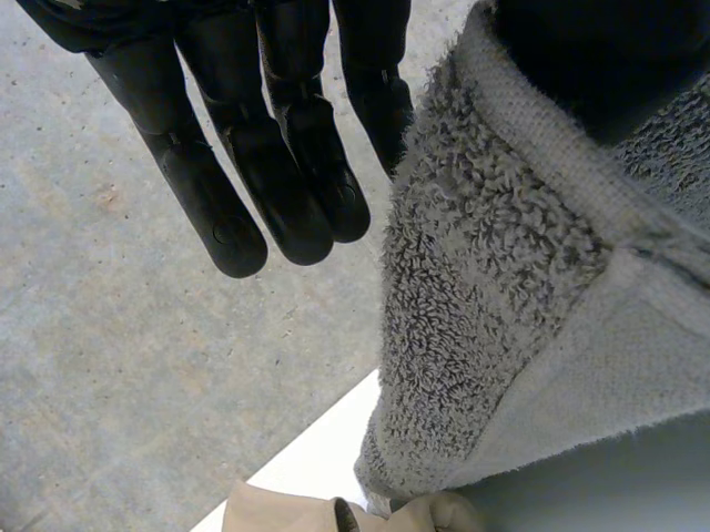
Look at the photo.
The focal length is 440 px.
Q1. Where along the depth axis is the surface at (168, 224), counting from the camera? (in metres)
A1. 0.58

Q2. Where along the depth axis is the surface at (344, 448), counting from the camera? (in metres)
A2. 0.48

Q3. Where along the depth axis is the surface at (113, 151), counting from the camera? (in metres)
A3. 0.56

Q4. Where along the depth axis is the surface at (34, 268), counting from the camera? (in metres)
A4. 0.53

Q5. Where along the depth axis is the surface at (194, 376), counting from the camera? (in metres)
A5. 0.57

